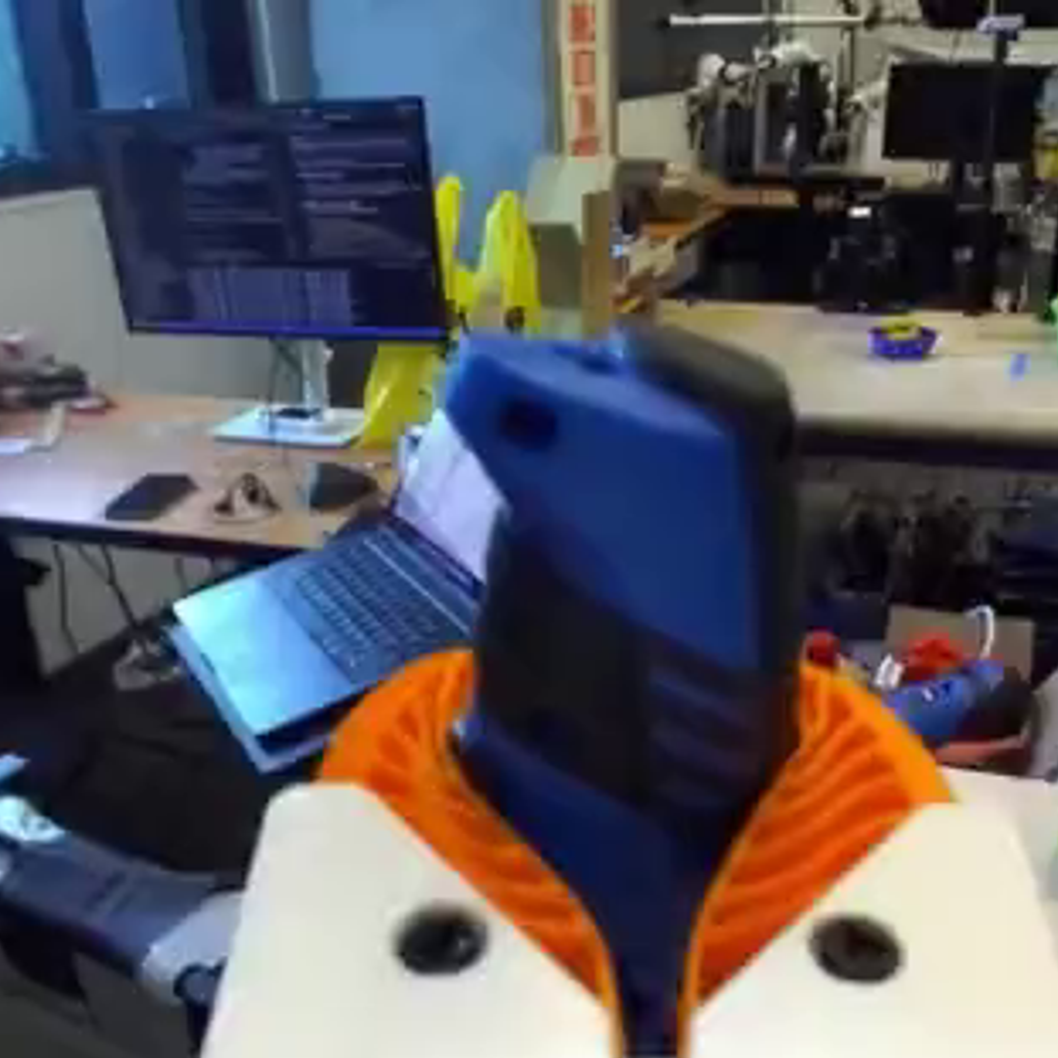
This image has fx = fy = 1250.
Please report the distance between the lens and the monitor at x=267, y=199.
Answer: Around 1.95 meters.
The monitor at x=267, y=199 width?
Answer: Around 0.35 meters.
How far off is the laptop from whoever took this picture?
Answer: Around 1.19 meters.
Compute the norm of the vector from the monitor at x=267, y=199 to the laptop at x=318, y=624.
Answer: Around 1.03 meters.
